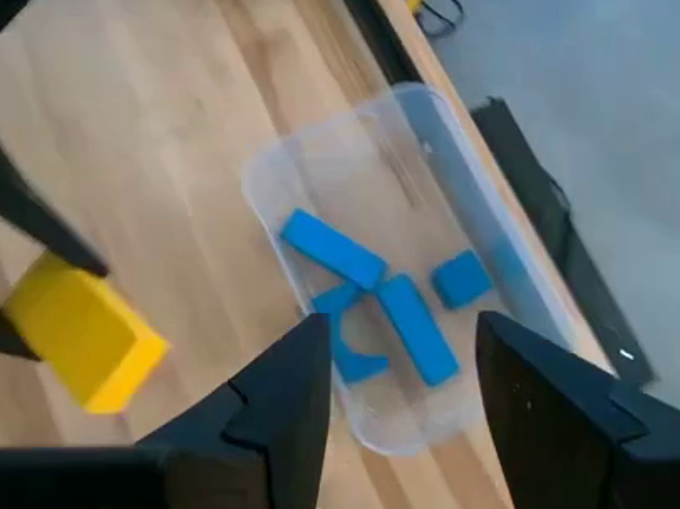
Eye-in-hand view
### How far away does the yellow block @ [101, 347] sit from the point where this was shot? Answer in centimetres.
around 17.3 centimetres

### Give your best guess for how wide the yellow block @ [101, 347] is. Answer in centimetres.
around 3.1 centimetres

